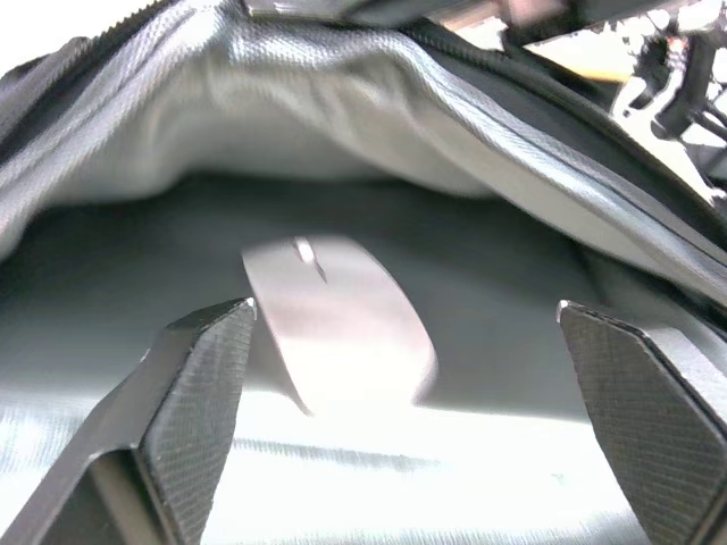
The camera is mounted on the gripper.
Not the pixel distance, the real one: how far is the spot at [462, 110] from the spot at [107, 55]? Round it. Use a full sentence. The straight-line distance between the spot at [462, 110] and the spot at [107, 55] is 8 cm.
camera to the spot at [707, 271] distance pls
Round it. Use a full sentence. From the lens, the spot at [707, 271] is about 12 cm away.
I need the actual distance from the spot at [210, 370] to the spot at [584, 101], not the on-screen one. Round it. Use a full sentence. A string stretched from the spot at [210, 370] to the spot at [584, 101] would measure 11 cm.
Depth check: which is nearer the camera, the spot at [658, 435] or the spot at [107, 55]? Use a full sentence. Weighing the spot at [658, 435] against the spot at [107, 55] for camera distance, the nearer is the spot at [658, 435].
How far away from the viewer does the spot at [582, 140] sit? Round it. Use a full sentence. The camera is separated from the spot at [582, 140] by 11 cm.
Could you check if the spot at [462, 110] is closer to the camera than 20 cm? (yes/no) yes
Under 20 cm from the camera, the spot at [584, 101]? (yes/no) yes
The spot at [658, 435] to the spot at [582, 140], how far? Round it. Use a full sentence. The 3D distance between the spot at [658, 435] and the spot at [582, 140] comes to 7 cm.
